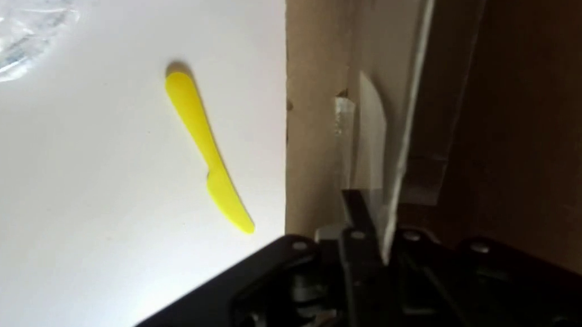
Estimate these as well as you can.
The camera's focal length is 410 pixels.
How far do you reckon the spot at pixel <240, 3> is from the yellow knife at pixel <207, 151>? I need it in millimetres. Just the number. 127
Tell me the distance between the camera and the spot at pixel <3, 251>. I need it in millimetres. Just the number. 364
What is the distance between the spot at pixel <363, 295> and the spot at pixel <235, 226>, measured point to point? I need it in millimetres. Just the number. 326
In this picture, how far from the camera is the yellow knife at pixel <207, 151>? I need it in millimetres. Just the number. 370
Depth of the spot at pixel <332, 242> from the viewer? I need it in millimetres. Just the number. 130
